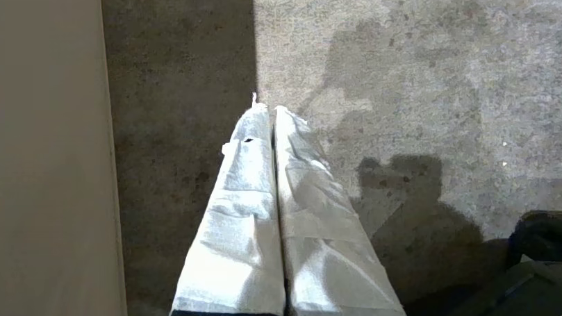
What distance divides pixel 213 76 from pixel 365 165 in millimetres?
206

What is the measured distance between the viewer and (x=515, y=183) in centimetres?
55.5

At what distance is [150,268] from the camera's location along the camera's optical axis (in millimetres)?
546

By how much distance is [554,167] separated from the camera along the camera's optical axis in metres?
0.555

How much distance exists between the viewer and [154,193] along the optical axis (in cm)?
53.1

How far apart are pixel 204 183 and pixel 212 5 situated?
0.681ft

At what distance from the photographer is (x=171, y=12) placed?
0.497 m

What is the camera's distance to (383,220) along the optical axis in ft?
1.818

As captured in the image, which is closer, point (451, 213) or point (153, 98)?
point (153, 98)

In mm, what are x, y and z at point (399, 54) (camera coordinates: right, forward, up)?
(132, 522, 117)

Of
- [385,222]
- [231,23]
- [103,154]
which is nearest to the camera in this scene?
[103,154]

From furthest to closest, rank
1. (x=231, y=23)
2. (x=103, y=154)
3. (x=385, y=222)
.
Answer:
(x=385, y=222)
(x=231, y=23)
(x=103, y=154)

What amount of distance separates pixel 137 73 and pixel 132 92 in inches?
0.93

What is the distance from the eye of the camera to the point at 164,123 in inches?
20.38

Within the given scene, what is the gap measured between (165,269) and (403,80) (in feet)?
1.186

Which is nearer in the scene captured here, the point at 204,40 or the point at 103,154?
the point at 103,154

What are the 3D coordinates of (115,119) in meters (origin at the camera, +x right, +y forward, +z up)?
(-0.196, 0.513, 0.045)

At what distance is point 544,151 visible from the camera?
0.551 meters

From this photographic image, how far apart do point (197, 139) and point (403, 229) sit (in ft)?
0.874

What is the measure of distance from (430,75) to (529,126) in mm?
128

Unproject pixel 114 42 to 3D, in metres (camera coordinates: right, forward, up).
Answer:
(-0.193, 0.500, 0.134)

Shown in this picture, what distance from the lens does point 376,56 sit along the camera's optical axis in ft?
1.708
